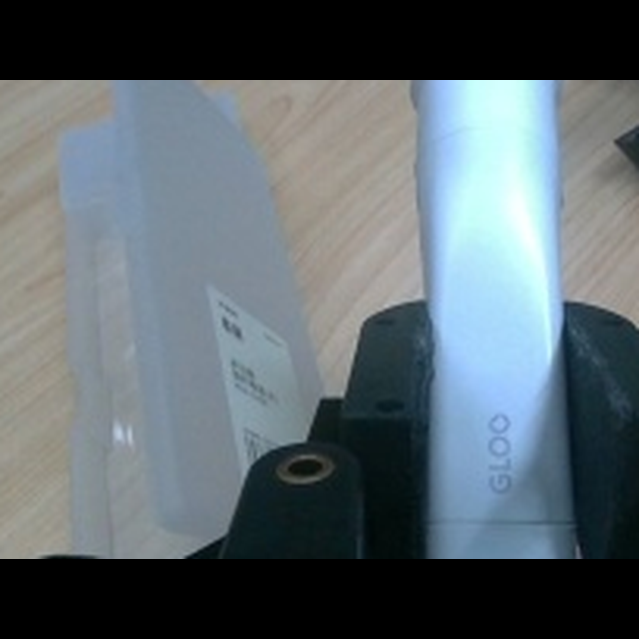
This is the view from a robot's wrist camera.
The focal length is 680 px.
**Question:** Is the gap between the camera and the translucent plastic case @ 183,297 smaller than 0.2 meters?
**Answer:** Yep

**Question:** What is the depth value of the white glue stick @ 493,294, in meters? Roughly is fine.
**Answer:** 0.10 meters

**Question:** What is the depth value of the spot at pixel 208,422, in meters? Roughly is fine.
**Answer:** 0.14 meters

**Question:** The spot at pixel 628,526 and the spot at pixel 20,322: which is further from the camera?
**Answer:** The spot at pixel 20,322

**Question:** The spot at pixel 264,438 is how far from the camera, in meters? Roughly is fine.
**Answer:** 0.15 meters

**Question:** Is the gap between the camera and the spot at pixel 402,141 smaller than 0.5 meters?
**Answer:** Yep

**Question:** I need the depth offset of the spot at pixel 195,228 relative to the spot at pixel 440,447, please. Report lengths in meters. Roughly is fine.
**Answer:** 0.09 meters

